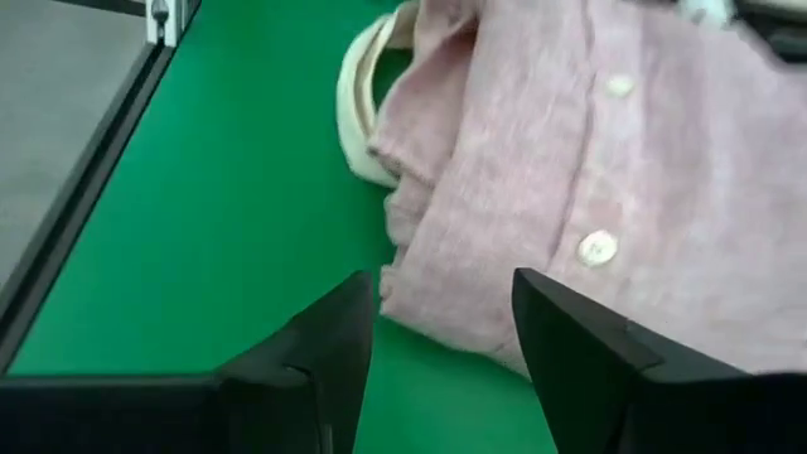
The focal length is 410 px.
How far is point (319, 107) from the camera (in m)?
0.28
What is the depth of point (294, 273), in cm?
21.9
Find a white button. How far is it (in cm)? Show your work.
Location: (598, 247)
Endpoints: (583, 263), (612, 234)
Size in the image = √((612 − 583)² + (263 − 234)²) = 41 px
Physical size ≈ 1.8 cm
Depth = focal length × physical size ÷ size in the image = 410 × 1.8 ÷ 41 = 18.0 cm
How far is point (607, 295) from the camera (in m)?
0.17
